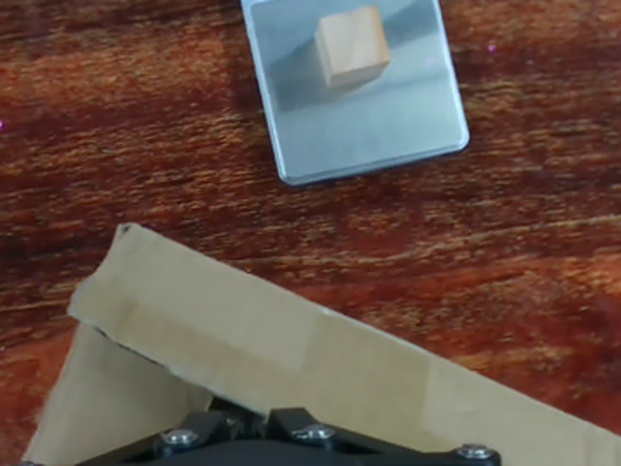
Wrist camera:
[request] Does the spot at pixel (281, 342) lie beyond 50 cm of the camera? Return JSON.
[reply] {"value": false}
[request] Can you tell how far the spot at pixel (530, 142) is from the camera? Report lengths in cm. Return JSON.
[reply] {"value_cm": 45.0}
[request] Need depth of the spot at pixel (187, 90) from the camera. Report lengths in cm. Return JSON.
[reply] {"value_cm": 44.2}
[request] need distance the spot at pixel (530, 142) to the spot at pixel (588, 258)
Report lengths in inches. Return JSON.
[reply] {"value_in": 2.8}
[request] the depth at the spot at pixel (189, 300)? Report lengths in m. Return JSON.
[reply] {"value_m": 0.278}
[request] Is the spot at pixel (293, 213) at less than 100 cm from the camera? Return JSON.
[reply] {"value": true}
